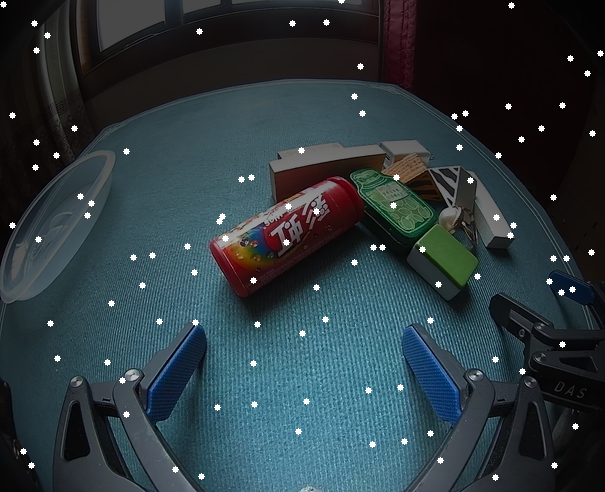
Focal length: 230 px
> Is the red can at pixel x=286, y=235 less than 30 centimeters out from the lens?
yes
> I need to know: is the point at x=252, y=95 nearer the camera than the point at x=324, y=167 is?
no
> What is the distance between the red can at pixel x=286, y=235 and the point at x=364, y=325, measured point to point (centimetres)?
around 6.3 centimeters
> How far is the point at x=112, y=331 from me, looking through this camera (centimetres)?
around 10.6 centimeters
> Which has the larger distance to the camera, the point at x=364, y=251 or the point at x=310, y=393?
the point at x=364, y=251
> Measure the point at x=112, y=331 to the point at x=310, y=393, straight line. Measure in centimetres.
around 12.8 centimeters
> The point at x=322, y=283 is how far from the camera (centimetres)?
around 13.0 centimeters
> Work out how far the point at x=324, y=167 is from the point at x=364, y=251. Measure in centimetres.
around 6.4 centimeters
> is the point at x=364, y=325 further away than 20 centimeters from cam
no
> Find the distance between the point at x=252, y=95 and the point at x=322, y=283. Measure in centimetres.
around 39.7 centimeters
